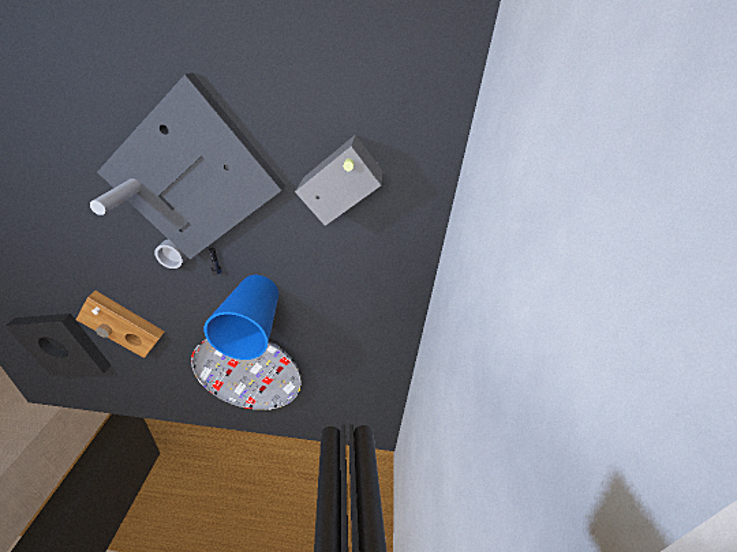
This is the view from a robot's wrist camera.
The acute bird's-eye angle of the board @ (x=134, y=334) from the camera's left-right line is 43°.
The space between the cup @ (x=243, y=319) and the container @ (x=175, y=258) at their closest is 8 centimeters.
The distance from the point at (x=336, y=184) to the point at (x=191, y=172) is 17 centimeters.
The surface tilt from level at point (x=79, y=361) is 0°.
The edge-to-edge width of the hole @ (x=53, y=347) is 5 centimeters.
